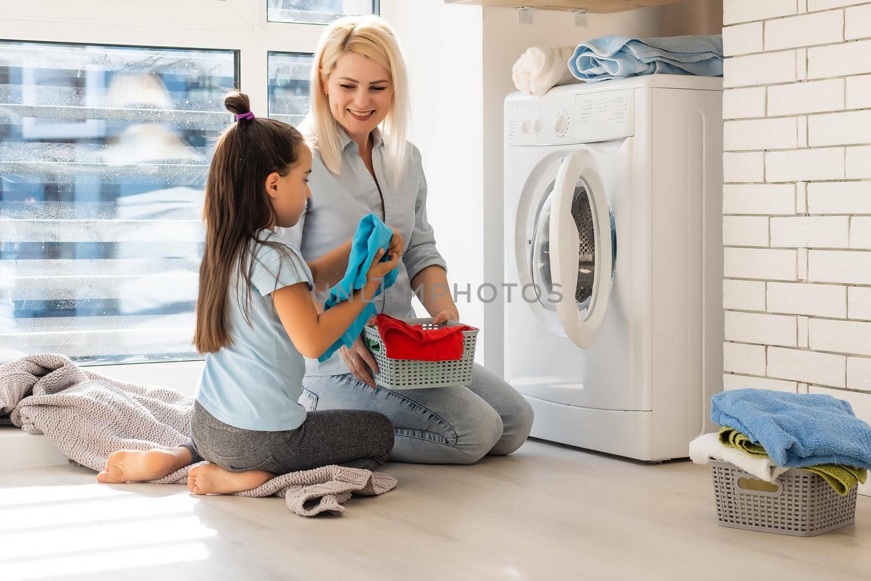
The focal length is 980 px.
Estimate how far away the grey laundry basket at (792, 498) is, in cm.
191.8
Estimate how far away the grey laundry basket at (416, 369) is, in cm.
228.7
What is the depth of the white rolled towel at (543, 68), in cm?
271.5
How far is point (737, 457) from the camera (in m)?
1.909
